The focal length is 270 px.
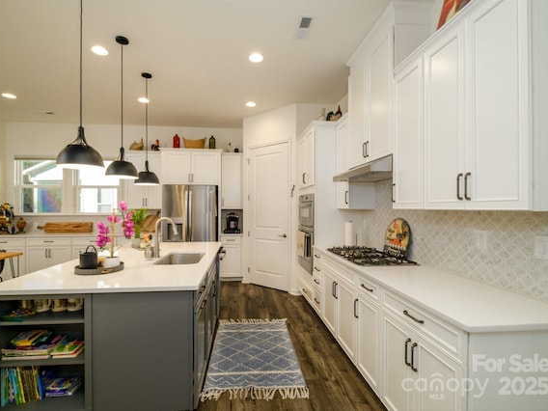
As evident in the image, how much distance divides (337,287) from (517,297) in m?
1.35

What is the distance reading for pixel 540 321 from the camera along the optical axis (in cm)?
119

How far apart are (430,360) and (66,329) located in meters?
2.24

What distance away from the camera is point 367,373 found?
2.04 m

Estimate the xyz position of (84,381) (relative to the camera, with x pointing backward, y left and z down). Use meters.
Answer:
(-1.68, 1.20, 1.11)

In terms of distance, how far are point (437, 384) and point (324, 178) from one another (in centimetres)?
248

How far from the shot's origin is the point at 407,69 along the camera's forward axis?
1.99 m

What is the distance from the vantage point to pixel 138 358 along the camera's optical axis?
1643mm

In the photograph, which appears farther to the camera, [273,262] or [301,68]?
[273,262]

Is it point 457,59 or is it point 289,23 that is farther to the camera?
point 289,23

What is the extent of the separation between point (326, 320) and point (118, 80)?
150 inches

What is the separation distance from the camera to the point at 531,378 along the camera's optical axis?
1.22m

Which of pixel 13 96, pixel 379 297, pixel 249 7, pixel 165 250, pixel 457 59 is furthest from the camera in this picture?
pixel 13 96

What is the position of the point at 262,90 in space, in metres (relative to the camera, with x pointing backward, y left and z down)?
(-3.78, 0.16, -1.59)

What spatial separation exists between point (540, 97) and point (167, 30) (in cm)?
270

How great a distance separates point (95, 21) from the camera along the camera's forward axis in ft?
7.59

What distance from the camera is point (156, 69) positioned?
10.4 feet

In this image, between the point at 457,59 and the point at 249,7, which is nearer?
the point at 457,59

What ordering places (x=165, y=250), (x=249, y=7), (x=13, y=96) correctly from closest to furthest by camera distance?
(x=249, y=7)
(x=165, y=250)
(x=13, y=96)

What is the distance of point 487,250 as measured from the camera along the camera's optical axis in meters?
1.74

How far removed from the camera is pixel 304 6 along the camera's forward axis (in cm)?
223

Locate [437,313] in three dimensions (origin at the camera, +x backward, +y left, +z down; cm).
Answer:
(-128, -74, 49)

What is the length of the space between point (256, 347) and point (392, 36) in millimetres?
2951
